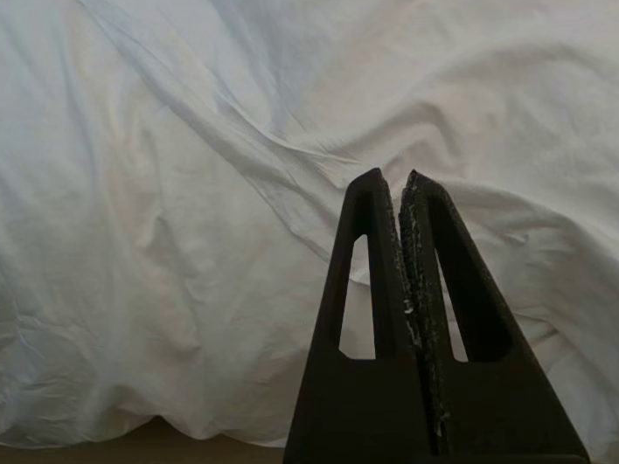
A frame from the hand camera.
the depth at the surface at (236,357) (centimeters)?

44.4 cm

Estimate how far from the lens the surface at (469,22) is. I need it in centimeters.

36.3 cm

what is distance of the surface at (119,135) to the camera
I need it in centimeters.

43.0 cm

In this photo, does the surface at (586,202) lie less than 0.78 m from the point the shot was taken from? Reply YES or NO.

YES

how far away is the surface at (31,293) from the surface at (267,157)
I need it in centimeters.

22.0 cm

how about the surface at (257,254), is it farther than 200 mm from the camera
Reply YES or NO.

YES

